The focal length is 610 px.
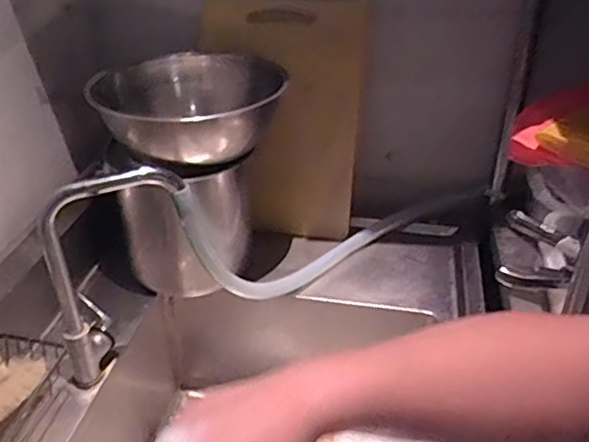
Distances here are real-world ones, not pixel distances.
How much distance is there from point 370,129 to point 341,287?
42.0 centimetres

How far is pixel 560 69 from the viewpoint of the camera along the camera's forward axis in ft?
3.92

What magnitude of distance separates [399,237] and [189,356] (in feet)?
1.70

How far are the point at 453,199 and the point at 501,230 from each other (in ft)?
0.51

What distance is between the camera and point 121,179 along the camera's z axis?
80.5cm

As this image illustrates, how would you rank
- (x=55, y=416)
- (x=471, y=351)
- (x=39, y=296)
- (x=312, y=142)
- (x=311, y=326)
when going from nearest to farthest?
(x=471, y=351) < (x=55, y=416) < (x=39, y=296) < (x=311, y=326) < (x=312, y=142)

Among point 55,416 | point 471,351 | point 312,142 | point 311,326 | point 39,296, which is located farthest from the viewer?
point 312,142

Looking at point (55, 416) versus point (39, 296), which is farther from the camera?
point (39, 296)

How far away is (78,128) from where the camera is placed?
1.31 metres

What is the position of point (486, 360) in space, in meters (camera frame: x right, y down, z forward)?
(0.122, 0.089, 0.394)

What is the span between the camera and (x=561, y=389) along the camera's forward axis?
15.19 inches

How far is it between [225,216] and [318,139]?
12.07 inches

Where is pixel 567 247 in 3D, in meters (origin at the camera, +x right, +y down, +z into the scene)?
(0.401, 0.039, 0.914)

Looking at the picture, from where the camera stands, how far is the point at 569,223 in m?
1.02

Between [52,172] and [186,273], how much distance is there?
306 millimetres

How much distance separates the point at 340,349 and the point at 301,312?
0.445 feet

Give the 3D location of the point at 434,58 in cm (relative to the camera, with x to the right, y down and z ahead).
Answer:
(28.4, -33.1, 125.1)

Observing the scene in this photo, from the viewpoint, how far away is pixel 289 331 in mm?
1215

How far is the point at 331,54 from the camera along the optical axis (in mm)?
1215

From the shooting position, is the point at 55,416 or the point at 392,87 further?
the point at 392,87

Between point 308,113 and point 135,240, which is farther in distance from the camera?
point 308,113

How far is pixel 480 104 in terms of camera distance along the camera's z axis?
1371 mm

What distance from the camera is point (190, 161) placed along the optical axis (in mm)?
1009
